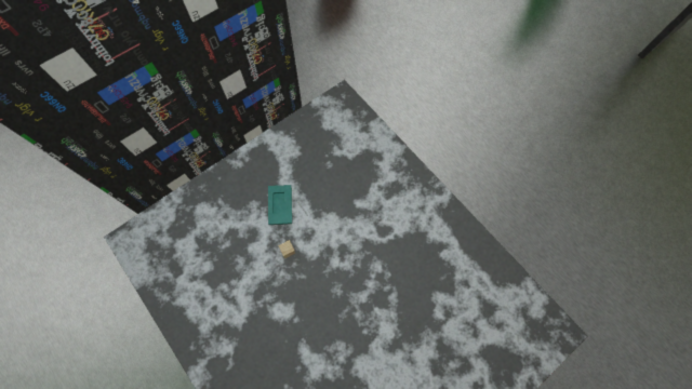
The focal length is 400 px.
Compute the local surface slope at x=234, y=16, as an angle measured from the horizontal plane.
90°
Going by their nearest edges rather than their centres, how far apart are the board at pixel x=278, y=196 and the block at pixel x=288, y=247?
5.0 cm
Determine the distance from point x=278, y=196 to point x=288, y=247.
15.4 cm
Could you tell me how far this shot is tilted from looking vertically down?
21°
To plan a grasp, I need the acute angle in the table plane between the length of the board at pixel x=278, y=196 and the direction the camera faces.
6°
